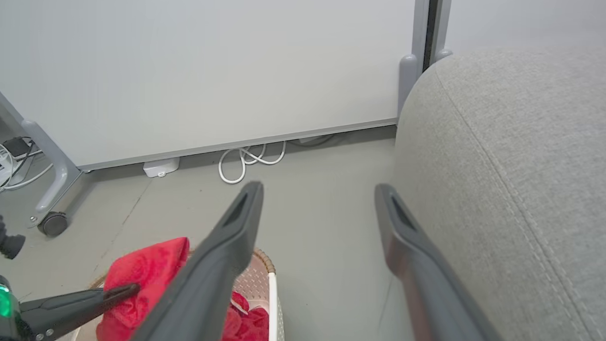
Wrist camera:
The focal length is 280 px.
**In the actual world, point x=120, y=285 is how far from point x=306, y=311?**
31.5 cm.

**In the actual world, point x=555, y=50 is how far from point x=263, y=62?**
50.6 cm.

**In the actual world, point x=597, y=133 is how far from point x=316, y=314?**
44.0 cm.

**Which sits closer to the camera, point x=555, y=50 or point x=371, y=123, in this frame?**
Point x=555, y=50.

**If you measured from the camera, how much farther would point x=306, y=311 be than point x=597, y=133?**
29.7 cm.

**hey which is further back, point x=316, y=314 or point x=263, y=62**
Point x=263, y=62.

